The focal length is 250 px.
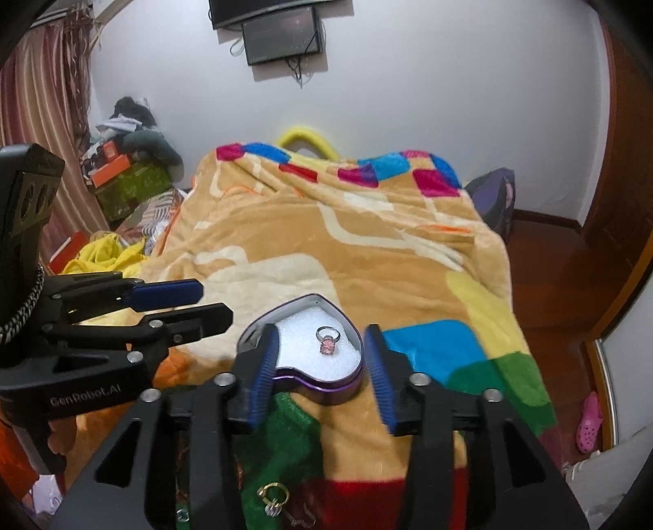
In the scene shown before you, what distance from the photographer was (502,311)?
0.230 meters

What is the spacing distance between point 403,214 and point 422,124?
0.937 meters

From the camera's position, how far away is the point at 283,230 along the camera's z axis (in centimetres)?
33.4

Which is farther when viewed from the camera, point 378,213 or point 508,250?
point 508,250

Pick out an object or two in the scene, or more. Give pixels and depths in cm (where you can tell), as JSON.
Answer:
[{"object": "gold ring", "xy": [272, 495]}, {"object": "pink stone", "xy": [327, 341], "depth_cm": 20.0}]

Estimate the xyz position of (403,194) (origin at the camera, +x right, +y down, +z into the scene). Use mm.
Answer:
(208, -185, 573)

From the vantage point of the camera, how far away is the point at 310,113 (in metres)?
1.165

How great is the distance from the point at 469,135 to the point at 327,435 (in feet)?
4.810

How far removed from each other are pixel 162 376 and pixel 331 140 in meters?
1.355

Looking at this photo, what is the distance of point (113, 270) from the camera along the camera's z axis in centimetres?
46.2

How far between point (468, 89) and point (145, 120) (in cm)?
195.9

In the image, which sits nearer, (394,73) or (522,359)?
(522,359)

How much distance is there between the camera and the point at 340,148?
1275 millimetres

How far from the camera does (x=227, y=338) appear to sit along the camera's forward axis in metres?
0.236

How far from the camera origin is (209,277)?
1.018ft

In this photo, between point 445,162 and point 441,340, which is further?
point 445,162

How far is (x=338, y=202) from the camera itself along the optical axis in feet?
1.756

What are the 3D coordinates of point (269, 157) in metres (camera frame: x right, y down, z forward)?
(-0.135, -0.312, 0.646)
